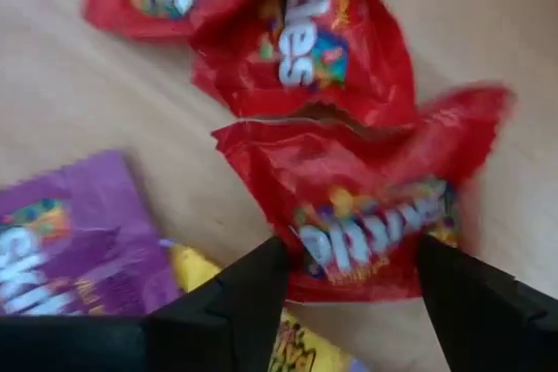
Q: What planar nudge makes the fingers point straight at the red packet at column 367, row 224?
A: 0.2 cm right, 1.7 cm up
